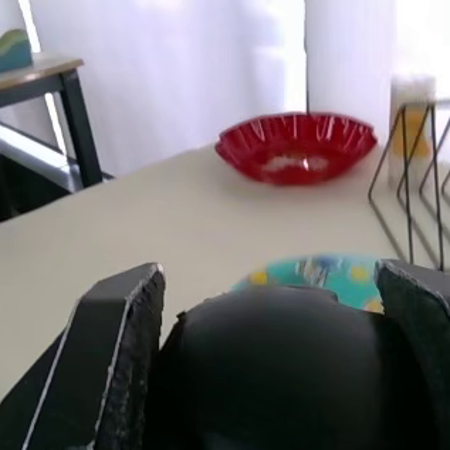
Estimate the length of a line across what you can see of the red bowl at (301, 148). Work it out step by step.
Actual span ≈ 23.0 cm
Edge pixels: (216, 148), (371, 148)
Apparent span = 371 - 216 = 155 px
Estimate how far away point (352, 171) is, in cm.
82.1
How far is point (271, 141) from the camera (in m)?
0.944
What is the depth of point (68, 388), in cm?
6.4
